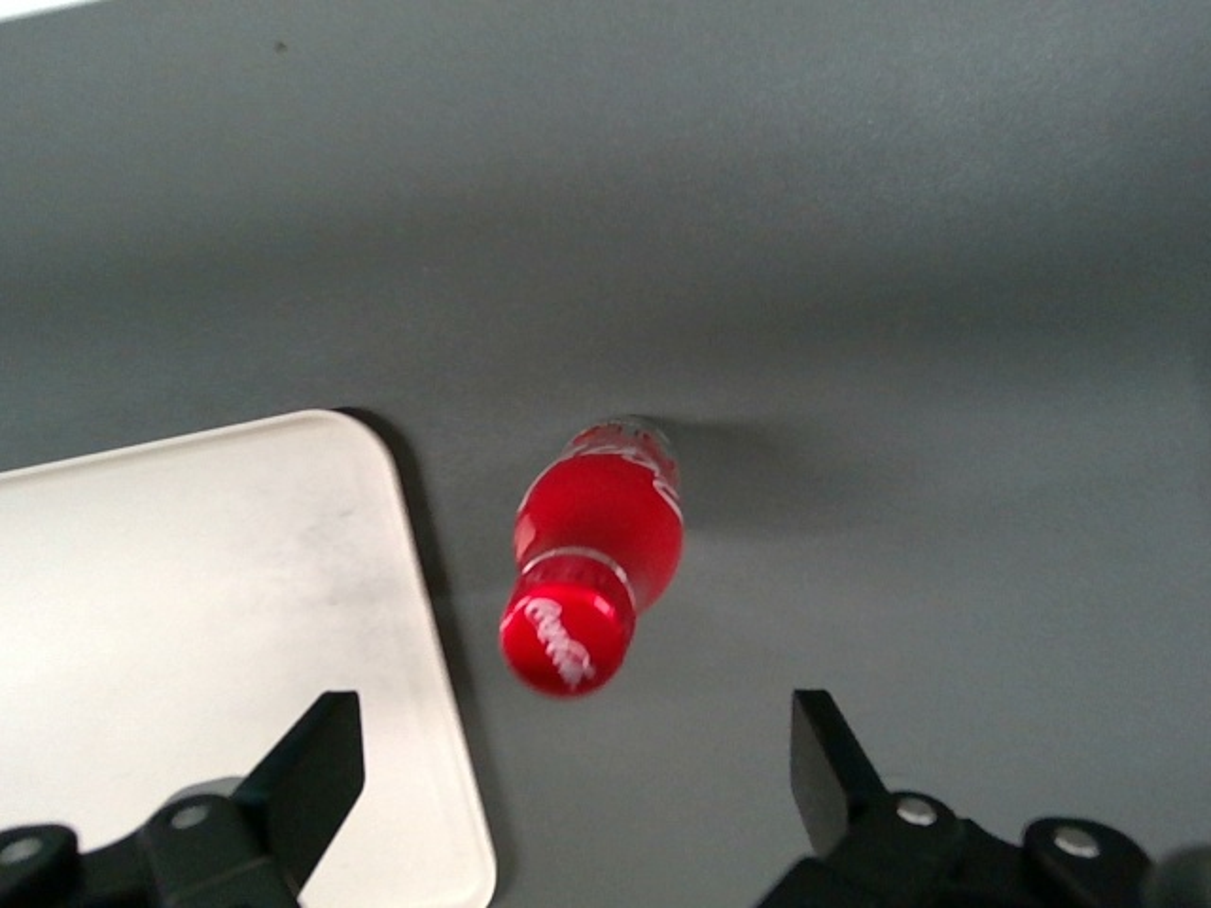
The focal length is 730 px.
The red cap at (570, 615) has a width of 2.7 centimeters.
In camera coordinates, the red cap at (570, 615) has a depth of 15.2 centimeters.
